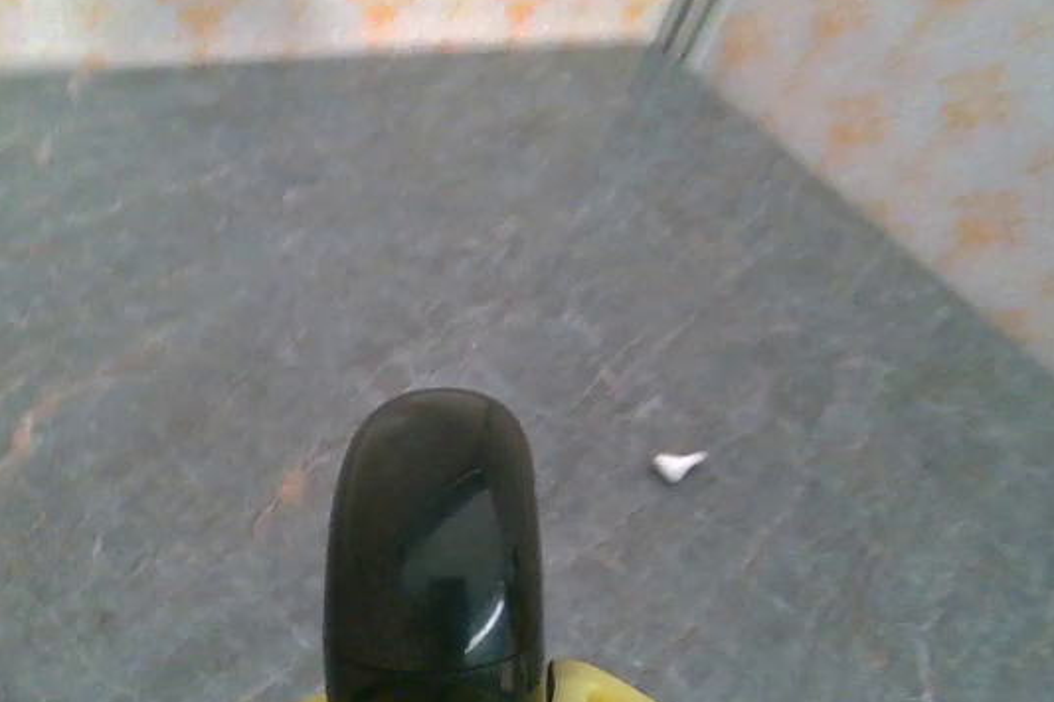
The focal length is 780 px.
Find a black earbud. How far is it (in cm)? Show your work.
Position in the image: (434, 556)
Endpoints: (325, 629), (541, 620)
Size in the image = sqrt((541 - 325)**2 + (629 - 620)**2) = 216 px
True size ~ 1.9 cm
Distance from the camera = focal length * true size / size in the image = 780 * 1.9 / 216 = 6.9 cm
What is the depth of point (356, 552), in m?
0.068
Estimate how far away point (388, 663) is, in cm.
6.4
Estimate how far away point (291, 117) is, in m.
0.521
